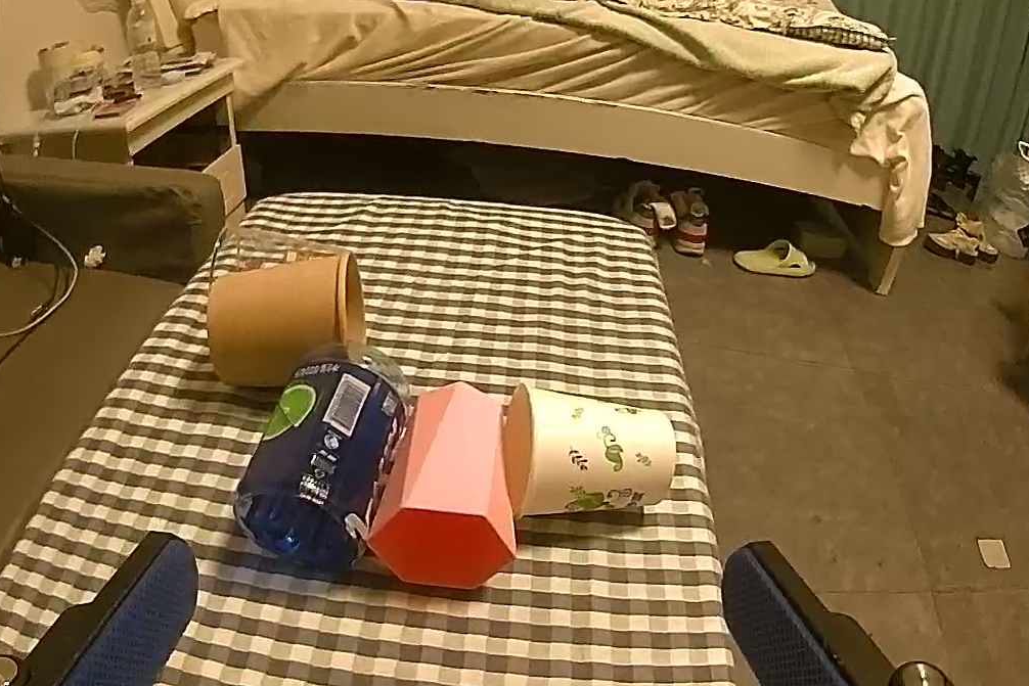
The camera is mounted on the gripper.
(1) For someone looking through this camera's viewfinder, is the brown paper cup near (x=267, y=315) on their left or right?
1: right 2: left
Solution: 2: left
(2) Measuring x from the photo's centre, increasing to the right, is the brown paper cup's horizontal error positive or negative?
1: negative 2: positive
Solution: 1: negative
